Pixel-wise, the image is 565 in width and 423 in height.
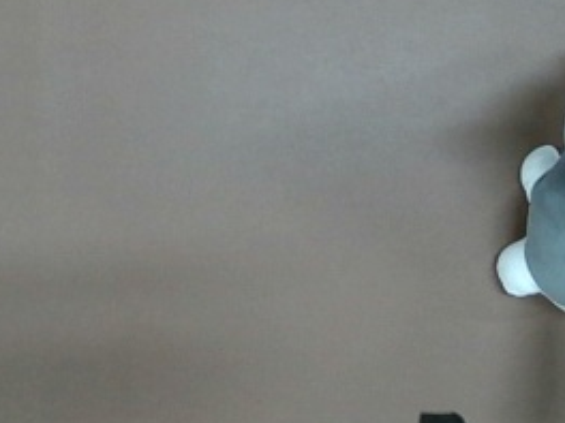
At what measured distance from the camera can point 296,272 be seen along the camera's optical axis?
24.57 inches

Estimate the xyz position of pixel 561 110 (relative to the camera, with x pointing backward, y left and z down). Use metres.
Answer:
(-0.626, -0.208, -0.077)

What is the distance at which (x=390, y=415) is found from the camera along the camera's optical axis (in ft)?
2.093

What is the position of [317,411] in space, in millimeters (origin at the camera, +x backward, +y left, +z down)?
(-634, -25, 147)

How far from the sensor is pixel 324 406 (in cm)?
63.4

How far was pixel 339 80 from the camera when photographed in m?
0.614

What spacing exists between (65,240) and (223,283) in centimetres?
12.2

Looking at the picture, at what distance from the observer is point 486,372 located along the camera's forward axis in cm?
64.0

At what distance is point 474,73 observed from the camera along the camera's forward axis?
620mm

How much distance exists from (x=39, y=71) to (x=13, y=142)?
0.056 metres

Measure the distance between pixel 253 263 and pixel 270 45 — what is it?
0.533 feet

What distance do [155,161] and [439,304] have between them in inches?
9.31

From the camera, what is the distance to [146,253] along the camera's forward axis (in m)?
0.616

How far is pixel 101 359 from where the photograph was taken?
2.035 feet

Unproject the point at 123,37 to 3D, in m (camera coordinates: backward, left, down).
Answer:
(-0.600, 0.118, -0.129)

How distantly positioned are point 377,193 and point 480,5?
16.0 centimetres

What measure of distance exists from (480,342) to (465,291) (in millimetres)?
40

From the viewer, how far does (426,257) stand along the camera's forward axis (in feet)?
2.065
